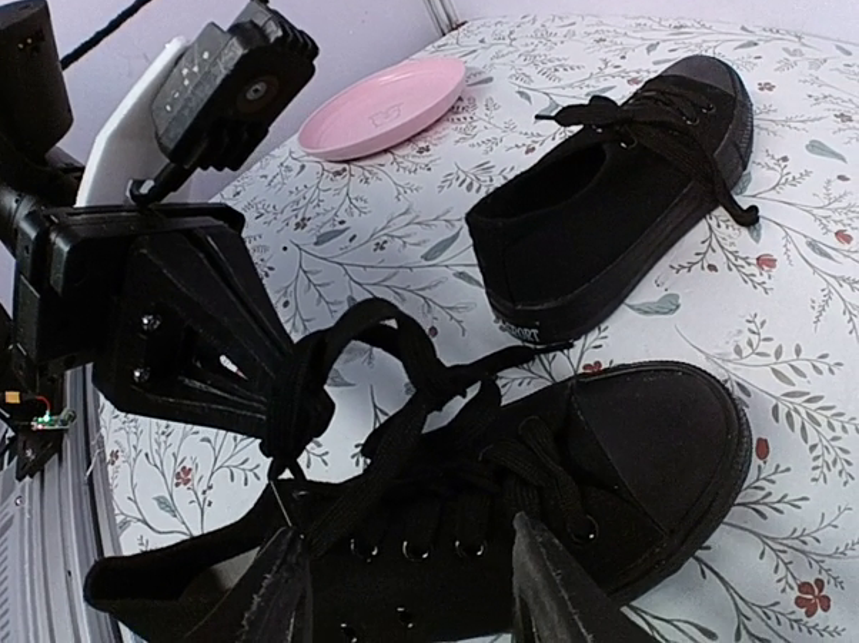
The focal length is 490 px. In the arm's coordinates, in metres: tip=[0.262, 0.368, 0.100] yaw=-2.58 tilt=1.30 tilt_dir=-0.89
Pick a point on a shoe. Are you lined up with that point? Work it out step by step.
Shoe: pixel (571, 233)
Where the gripper would land if lowered straight down: (475, 589)
Offset right in the image ≈ 0.061 m
Offset up in the image ≈ 0.135 m
Image right, in the arm's axes = (cos(yaw), sin(yaw)) = (cos(-2.58), sin(-2.58)) = (-0.846, -0.533)
Image up, in the arm's axes = (-sin(yaw), cos(yaw)) = (0.533, -0.846)
Move = offset right · image right + offset up · image up = 0.061 · (-0.846, -0.533) + 0.135 · (0.533, -0.846) = (0.020, -0.147) m
Goal = tip + move = (0.262, 0.368) + (0.020, -0.147) = (0.282, 0.221) m
Distance to move = √(0.020² + (-0.147)²) = 0.148 m
Lined up (within 0.02 m)? 0.148 ≥ 0.02, so no
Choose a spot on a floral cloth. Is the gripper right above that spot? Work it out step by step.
Floral cloth: pixel (755, 304)
Where the gripper would land if lowered straight down: (475, 589)
Offset right in the image ≈ 0.139 m
Offset up in the image ≈ 0.101 m
Image right, in the arm's axes = (cos(yaw), sin(yaw)) = (cos(-2.58), sin(-2.58)) = (-0.846, -0.533)
Image up, in the arm's axes = (-sin(yaw), cos(yaw)) = (0.533, -0.846)
Move = offset right · image right + offset up · image up = 0.139 · (-0.846, -0.533) + 0.101 · (0.533, -0.846) = (-0.064, -0.160) m
Goal = tip + move = (0.262, 0.368) + (-0.064, -0.160) = (0.198, 0.208) m
Distance to move = √((-0.064)² + (-0.160)²) = 0.172 m
Lined up (within 0.02 m)? 0.172 ≥ 0.02, so no
